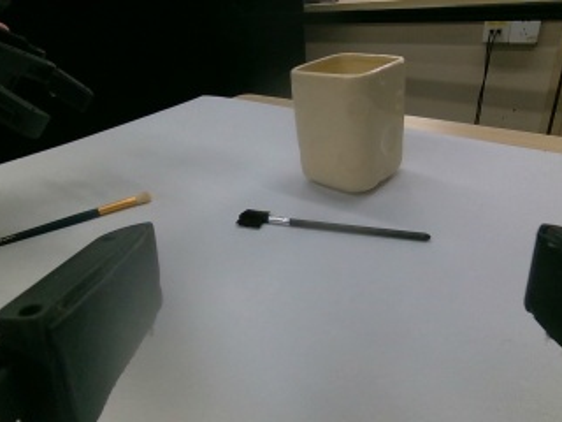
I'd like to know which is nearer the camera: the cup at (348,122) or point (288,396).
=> point (288,396)
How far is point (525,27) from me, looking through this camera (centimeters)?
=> Depth: 118.8 centimeters.
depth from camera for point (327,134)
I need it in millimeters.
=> It's 331 millimeters away.
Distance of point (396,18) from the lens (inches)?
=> Maybe 43.2 inches.
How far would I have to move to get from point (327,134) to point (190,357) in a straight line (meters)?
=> Just about 0.208 meters.
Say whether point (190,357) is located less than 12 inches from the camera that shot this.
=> yes
